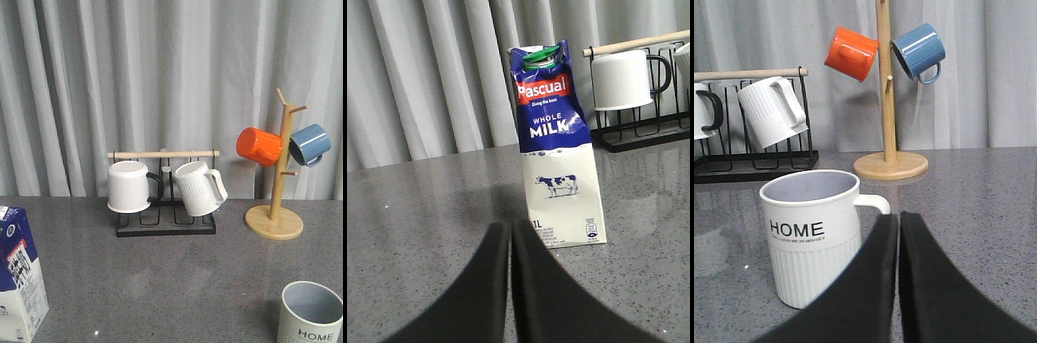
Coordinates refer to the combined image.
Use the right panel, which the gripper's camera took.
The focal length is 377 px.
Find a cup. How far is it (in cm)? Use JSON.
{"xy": [811, 235], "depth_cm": 29.2}
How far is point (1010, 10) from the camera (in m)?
0.709
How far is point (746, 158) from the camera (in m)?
0.754
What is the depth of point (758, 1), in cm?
74.0
